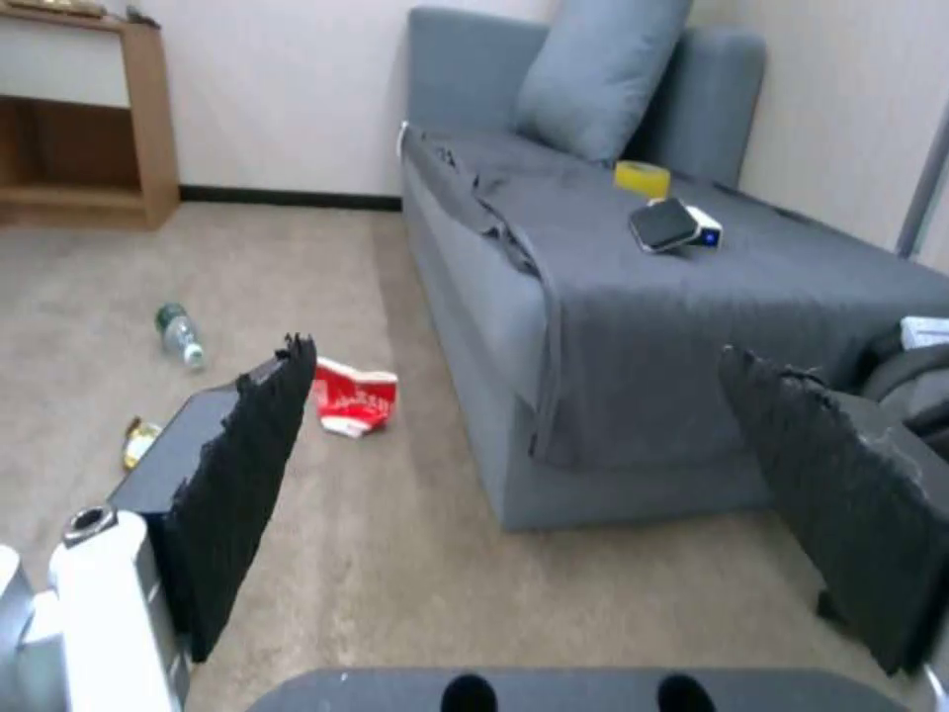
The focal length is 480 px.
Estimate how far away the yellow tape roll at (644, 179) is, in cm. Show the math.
Physical size ≈ 11.3 cm
Edge pixels: (615, 171), (668, 186)
Size in pixels = √((668 - 615)² + (186 - 171)²) = 55 px
Depth = focal length · physical size / size in pixels = 480 · 11.3 / 55 = 98.6 cm
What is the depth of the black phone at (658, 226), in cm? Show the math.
Physical size ≈ 8.8 cm
Edge pixels: (633, 236), (690, 215)
Size in pixels = √((690 - 633)² + (236 - 215)²) = 61 px
Depth = focal length · physical size / size in pixels = 480 · 8.8 / 61 = 69.2 cm
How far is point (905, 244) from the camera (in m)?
0.896
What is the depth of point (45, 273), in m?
1.188
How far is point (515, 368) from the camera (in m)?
0.587
